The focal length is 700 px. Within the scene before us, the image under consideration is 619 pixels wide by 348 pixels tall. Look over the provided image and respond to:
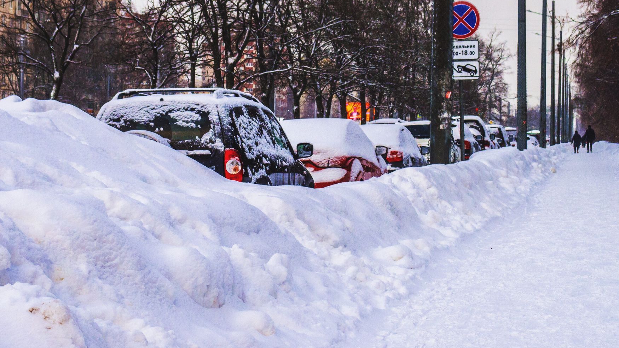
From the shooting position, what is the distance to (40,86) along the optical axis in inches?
1521

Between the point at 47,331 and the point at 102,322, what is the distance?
15.6 inches

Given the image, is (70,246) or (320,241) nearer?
(70,246)

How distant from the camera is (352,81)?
2831 cm

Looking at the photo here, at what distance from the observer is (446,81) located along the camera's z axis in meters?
12.2

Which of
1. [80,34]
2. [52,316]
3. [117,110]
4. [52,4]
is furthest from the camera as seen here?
[80,34]

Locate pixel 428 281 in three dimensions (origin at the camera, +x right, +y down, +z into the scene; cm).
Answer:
(103, 94, 606)

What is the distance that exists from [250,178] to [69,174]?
2400 mm

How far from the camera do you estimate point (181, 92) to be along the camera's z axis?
7938 mm

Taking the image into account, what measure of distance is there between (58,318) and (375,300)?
2.91 metres

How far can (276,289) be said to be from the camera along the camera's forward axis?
4.40m

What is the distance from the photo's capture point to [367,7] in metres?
28.6

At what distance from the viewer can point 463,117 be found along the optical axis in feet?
68.8

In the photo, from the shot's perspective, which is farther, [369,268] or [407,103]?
[407,103]

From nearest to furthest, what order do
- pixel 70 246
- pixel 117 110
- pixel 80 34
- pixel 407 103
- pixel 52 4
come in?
1. pixel 70 246
2. pixel 117 110
3. pixel 52 4
4. pixel 80 34
5. pixel 407 103

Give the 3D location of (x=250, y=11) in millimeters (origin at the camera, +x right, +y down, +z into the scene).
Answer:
(-1831, -5079, 21915)

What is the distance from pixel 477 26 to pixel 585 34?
7416 millimetres

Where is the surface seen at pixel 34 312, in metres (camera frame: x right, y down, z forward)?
(-1.07, 0.54, 2.74)

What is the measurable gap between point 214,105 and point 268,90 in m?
18.1

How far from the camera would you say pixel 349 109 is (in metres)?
46.9

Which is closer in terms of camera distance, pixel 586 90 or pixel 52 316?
pixel 52 316

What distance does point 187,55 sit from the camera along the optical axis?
1095 inches

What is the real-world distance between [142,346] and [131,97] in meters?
4.42
